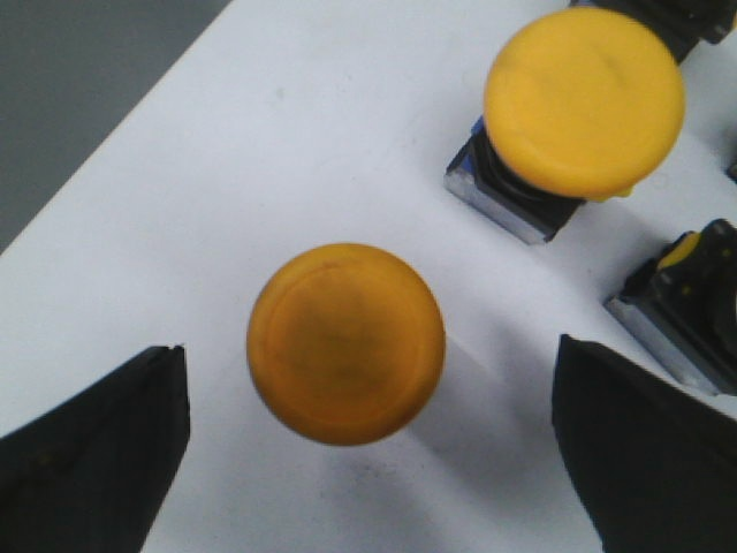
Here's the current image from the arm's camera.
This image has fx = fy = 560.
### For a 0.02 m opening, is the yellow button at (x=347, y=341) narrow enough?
Nope

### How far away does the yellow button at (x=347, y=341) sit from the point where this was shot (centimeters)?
10.5 cm

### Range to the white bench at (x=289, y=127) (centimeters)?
19.0 cm

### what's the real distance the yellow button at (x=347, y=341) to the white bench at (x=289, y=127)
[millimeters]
105 mm

